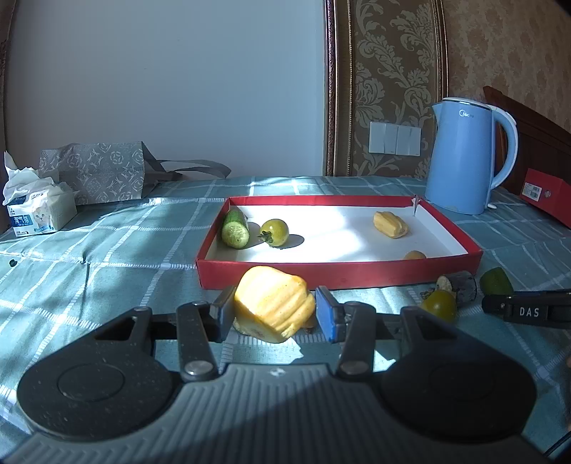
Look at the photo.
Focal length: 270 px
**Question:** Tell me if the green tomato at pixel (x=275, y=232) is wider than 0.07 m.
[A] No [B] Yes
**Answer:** [A] No

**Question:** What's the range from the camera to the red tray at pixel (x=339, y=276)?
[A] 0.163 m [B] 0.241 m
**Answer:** [B] 0.241 m

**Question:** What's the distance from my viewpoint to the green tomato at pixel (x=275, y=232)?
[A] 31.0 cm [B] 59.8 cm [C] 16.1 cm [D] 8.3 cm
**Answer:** [A] 31.0 cm

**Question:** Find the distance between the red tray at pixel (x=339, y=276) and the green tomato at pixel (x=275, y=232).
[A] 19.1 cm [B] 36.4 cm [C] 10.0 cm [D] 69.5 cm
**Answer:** [C] 10.0 cm

